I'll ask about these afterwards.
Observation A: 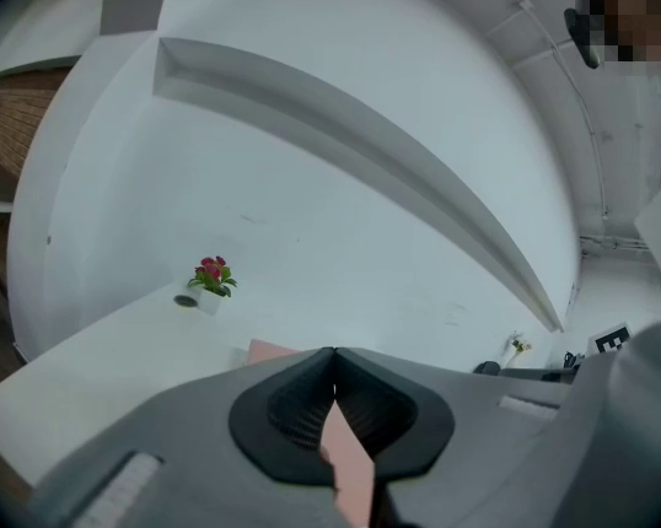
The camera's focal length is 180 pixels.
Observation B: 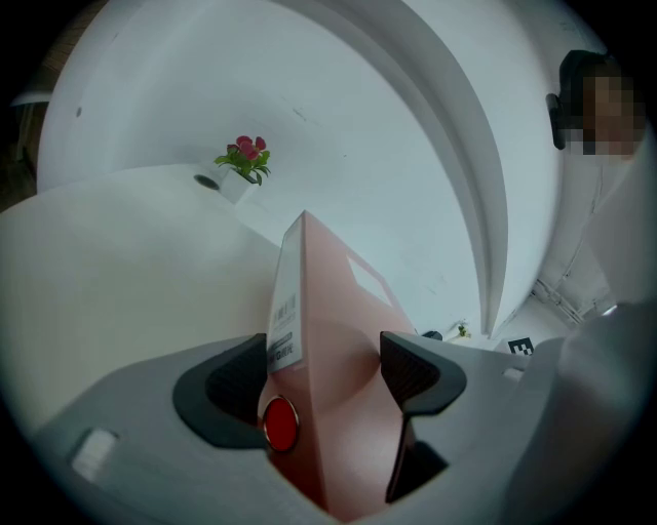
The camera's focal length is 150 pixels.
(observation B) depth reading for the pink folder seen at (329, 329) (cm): 8
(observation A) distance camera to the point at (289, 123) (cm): 56
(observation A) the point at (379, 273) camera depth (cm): 72
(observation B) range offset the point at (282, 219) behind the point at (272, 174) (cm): 7
